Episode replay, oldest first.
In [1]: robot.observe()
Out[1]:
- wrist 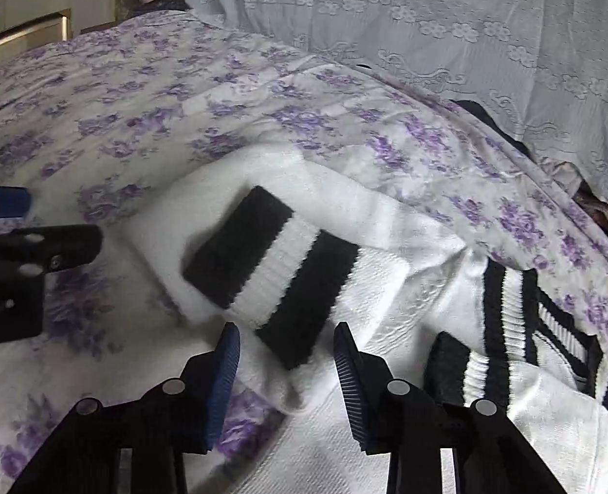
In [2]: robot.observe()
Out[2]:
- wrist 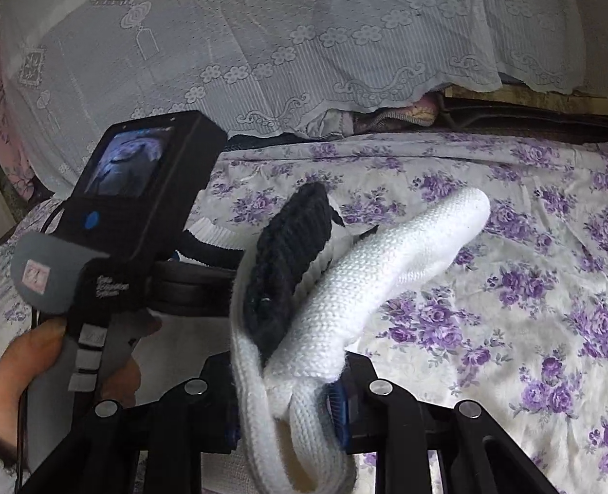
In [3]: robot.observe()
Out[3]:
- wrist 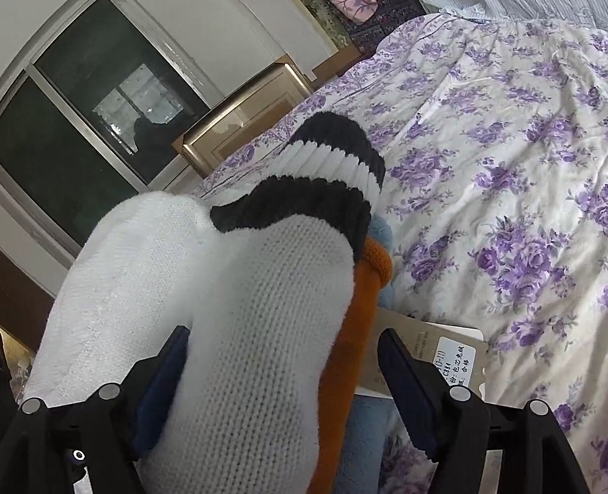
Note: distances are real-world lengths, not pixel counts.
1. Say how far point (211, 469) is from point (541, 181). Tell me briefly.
As the crow flies, point (211, 469) to point (541, 181) is 30.7cm.
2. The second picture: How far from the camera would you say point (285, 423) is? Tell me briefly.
The camera is separated from point (285, 423) by 8.1cm.
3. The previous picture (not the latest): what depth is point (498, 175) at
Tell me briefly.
The range from the camera to point (498, 175) is 30.6cm.
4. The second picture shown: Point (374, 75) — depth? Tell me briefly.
Along the camera's viewing axis, point (374, 75) is 45.5cm out.
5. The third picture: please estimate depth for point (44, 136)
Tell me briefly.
Point (44, 136) sits 96.7cm from the camera.
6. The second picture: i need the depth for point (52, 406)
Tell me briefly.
The z-distance from the camera to point (52, 406) is 8.2cm.
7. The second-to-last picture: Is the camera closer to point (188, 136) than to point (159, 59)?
Yes
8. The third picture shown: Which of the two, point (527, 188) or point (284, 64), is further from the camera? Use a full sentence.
Of point (527, 188) and point (284, 64), the more distant from the viewpoint is point (284, 64).
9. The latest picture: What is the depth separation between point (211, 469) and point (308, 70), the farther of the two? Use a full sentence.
Point (308, 70) is more remote from the camera than point (211, 469) by 121.3cm.
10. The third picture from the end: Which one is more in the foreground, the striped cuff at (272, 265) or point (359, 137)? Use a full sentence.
Of the striped cuff at (272, 265) and point (359, 137), nearest the camera position is the striped cuff at (272, 265).
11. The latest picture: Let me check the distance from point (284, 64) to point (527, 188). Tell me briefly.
The real-world distance between point (284, 64) and point (527, 188) is approximately 125.1cm.
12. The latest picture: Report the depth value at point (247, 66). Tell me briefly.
The distance between the lens and point (247, 66) is 118.8cm.
